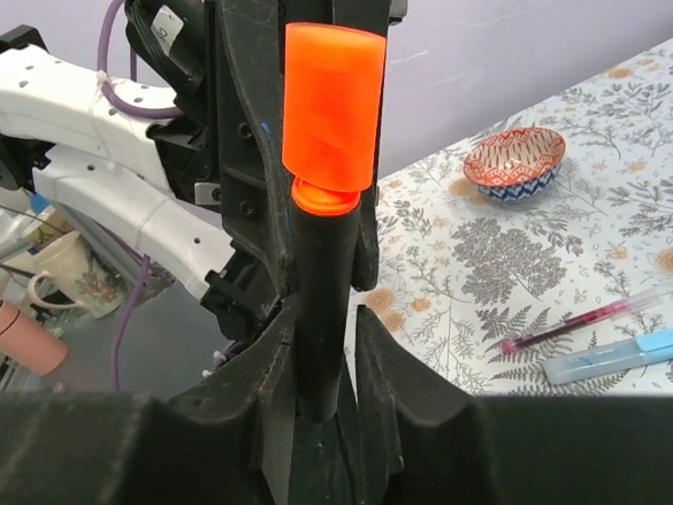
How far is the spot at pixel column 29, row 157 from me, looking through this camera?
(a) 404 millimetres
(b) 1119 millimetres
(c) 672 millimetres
a

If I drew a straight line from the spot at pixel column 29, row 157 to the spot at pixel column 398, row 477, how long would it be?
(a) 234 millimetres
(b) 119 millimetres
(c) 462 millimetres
c

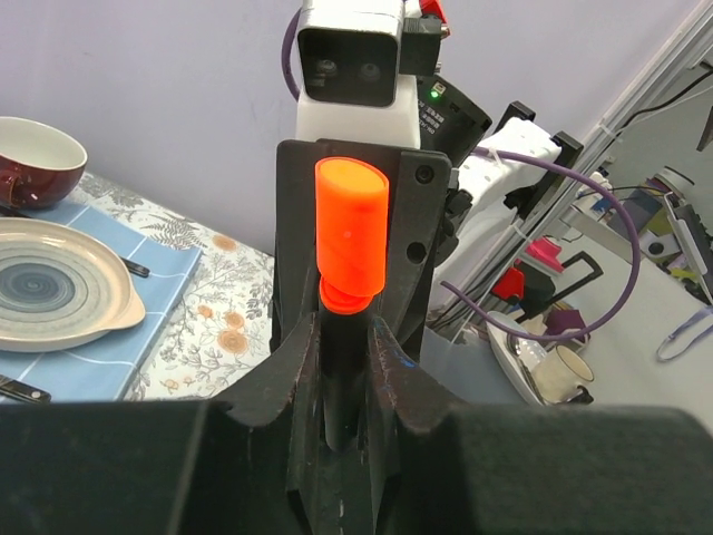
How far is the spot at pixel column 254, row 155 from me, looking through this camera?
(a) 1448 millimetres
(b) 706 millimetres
b

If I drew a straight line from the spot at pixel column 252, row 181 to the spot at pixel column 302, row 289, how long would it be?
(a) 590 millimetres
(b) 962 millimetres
a

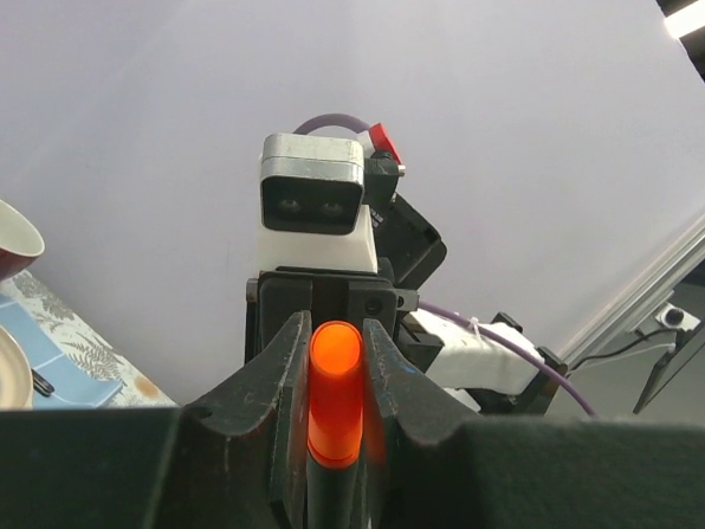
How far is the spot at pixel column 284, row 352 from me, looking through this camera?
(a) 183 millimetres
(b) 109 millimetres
b

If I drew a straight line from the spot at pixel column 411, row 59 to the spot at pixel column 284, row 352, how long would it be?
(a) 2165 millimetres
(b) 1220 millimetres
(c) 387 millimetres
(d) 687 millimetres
d

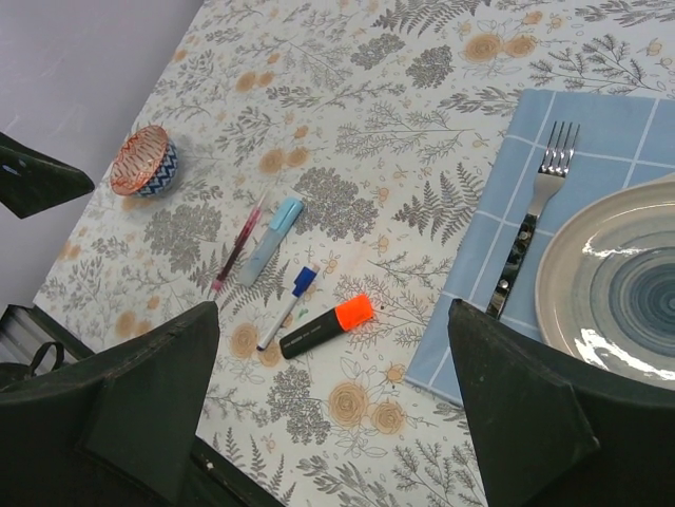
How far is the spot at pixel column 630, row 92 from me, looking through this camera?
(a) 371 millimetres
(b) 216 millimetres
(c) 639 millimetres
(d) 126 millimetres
a

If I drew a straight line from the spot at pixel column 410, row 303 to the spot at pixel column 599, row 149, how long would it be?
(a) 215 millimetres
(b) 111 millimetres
a

